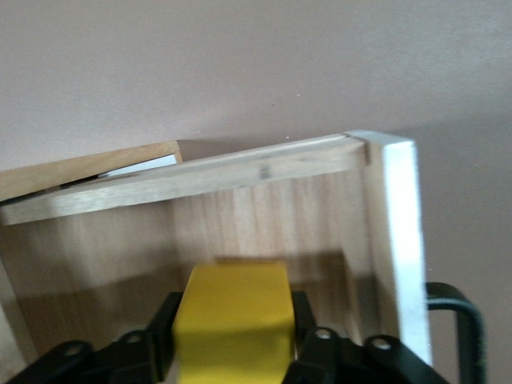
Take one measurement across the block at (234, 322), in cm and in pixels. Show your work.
Real size ≈ 4.6 cm
Edge pixels: (174, 322), (294, 322)
Size in pixels = 294 - 174 = 120 px
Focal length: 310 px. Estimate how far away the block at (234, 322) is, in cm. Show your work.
Depth = focal length * real size / size in pixels = 310 * 4.6 / 120 = 11.9 cm
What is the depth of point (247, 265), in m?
0.153
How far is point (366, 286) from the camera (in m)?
0.145
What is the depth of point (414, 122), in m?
0.257
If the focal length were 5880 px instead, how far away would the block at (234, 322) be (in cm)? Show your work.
Depth = focal length * real size / size in pixels = 5880 * 4.6 / 120 = 225.4 cm
